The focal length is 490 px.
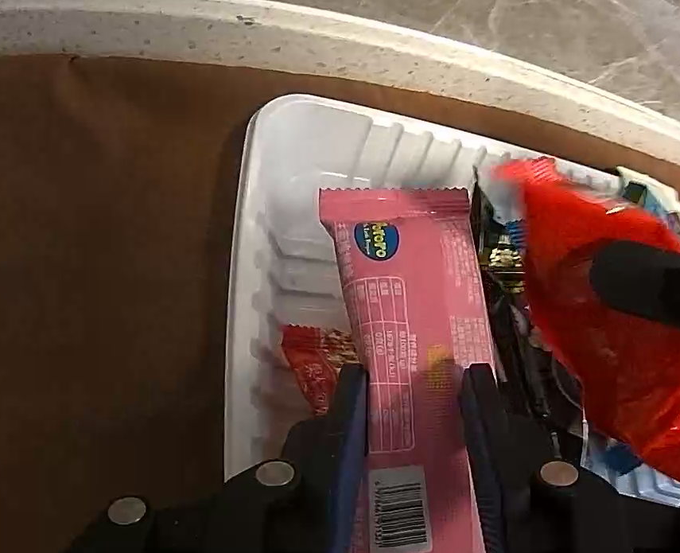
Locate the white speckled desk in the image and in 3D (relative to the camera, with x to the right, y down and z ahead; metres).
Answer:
(347,23), at (0.001, -0.116, 0.208)

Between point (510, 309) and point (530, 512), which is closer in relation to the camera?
point (530, 512)

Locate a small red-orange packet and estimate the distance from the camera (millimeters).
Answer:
[312, 365], 162 millimeters

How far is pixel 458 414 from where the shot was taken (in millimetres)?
117

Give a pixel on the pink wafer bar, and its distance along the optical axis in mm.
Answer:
[406,351], 122 mm

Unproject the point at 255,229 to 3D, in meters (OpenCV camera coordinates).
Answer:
(-0.029, -0.016, 0.170)

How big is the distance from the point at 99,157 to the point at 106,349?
2.98 inches

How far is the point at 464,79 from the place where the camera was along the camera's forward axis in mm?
230

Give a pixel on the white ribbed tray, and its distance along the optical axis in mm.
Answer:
(251, 255), 164 mm

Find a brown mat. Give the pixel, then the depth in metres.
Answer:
(29,263), 0.152 metres

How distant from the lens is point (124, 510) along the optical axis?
71mm

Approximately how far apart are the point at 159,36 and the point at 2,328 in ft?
0.449

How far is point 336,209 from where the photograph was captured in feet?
0.460

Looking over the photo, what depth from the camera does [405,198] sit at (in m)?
0.142

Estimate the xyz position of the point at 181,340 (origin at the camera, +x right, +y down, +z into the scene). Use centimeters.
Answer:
(-5.6, 2.2, 16.6)

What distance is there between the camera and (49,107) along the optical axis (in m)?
0.175

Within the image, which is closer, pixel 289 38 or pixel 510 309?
pixel 510 309

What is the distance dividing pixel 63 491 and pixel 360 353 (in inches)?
4.17

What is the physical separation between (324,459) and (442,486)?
44 mm

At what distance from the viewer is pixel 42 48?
0.595 feet

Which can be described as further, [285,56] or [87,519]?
[285,56]

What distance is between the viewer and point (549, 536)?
64 mm
